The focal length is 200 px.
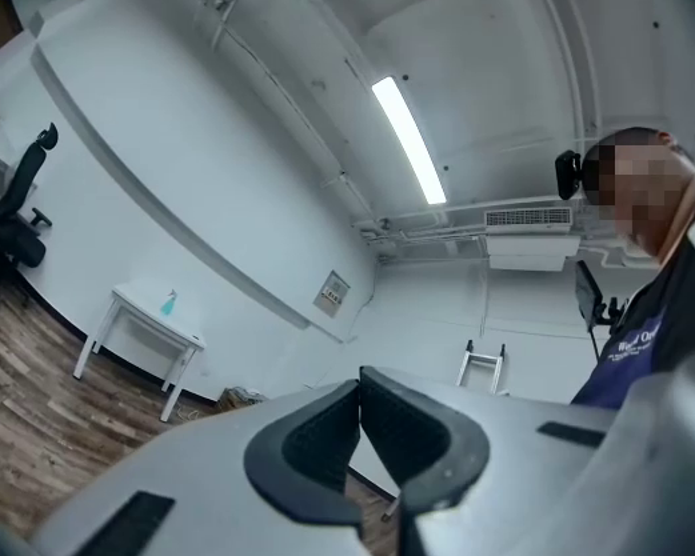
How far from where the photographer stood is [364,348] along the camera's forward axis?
2701 millimetres

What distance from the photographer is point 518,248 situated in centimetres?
169.9

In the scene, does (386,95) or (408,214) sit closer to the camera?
(386,95)

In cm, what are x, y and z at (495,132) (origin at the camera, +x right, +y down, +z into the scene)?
(140.9, -138.7, 137.7)

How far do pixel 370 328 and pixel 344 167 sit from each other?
218.5 centimetres

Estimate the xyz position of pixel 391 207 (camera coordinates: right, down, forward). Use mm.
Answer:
(610, -986, 2661)

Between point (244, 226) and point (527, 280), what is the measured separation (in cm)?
326.4

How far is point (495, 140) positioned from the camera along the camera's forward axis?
1.439 meters

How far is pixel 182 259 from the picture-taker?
1584mm

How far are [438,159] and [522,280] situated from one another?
1.781 m

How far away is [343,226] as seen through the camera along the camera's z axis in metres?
2.829

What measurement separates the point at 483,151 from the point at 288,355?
3234mm

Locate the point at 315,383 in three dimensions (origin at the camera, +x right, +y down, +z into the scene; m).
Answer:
(-0.457, 1.490, 2.663)

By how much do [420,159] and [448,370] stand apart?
2109mm

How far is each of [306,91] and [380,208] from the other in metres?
1.744

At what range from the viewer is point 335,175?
240.0 cm

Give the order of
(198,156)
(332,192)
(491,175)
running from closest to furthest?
(198,156)
(491,175)
(332,192)

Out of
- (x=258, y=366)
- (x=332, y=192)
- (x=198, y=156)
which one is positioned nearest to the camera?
(x=198, y=156)

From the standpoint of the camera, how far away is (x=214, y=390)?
1.785 metres

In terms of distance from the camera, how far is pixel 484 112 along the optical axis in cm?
128.1

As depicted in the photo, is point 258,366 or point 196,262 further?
point 258,366

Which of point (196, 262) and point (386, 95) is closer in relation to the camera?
point (386, 95)

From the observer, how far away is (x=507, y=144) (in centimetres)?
140.2
